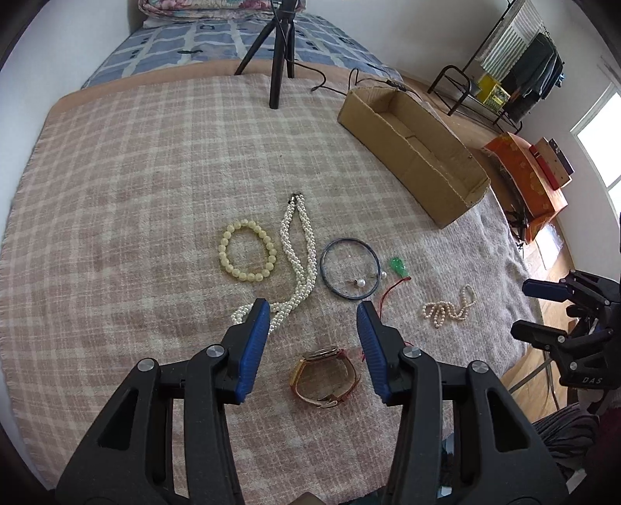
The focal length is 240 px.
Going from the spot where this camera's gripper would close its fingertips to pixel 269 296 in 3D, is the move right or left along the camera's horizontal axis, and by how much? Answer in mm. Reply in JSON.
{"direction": "left", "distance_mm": 39}

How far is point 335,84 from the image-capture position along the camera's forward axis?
0.43 m

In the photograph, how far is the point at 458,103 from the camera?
134.4 cm

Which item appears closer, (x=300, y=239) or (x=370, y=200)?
(x=300, y=239)

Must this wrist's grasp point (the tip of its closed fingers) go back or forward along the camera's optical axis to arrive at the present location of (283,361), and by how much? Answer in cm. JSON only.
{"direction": "forward", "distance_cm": 6.4}

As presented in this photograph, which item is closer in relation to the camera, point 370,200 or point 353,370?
point 353,370

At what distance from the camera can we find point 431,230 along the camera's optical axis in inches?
12.38

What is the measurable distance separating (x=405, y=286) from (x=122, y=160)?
38.6 cm

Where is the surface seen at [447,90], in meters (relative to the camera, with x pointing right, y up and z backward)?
(1.324, 1.503, -1.691)

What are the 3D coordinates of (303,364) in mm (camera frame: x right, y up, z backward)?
(-6, -100, -184)

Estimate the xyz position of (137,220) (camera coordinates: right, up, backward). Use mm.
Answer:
(-181, 25, -201)

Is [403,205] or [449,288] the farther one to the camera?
[403,205]

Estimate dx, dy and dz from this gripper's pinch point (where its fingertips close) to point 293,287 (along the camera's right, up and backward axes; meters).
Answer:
(-0.017, -0.006, -0.095)

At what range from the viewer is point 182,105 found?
288 millimetres

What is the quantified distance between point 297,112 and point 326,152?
9.8cm

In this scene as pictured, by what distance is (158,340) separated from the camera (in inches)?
6.56

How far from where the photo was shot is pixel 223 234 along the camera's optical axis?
0.22 meters

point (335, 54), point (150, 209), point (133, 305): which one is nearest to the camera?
point (133, 305)

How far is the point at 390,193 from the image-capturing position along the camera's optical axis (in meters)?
0.32

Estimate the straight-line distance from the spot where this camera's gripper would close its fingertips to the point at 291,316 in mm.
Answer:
90

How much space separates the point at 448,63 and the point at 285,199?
2.40m

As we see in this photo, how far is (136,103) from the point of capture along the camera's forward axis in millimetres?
265

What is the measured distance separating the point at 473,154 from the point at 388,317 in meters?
1.62

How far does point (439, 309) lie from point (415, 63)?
2.17m

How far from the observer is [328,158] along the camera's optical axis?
1.025 ft

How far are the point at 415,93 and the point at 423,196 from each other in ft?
1.61

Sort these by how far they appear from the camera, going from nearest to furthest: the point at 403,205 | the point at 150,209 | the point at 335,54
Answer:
the point at 150,209 → the point at 403,205 → the point at 335,54
